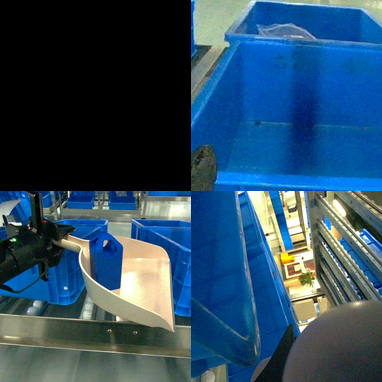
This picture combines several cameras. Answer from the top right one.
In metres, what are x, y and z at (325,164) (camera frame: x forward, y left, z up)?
(0.602, -0.066, -0.115)

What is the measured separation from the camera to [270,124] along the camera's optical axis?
708 millimetres

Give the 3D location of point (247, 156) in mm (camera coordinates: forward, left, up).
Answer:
(612, 64, -101)

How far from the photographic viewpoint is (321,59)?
682mm

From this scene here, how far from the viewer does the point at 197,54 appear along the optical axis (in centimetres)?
110.2

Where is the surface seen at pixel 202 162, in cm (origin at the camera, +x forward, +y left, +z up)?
(9.5, 2.1, -1.7)

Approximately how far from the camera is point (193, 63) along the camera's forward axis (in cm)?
103.6

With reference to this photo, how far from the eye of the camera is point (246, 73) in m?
0.69

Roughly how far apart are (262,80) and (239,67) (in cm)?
5.9

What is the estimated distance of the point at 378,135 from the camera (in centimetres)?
69.1

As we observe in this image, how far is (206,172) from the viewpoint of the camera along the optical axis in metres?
0.10

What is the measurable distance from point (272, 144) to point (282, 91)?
0.11m

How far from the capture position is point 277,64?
0.69 meters

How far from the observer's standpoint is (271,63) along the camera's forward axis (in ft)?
2.26

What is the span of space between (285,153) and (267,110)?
0.388 ft
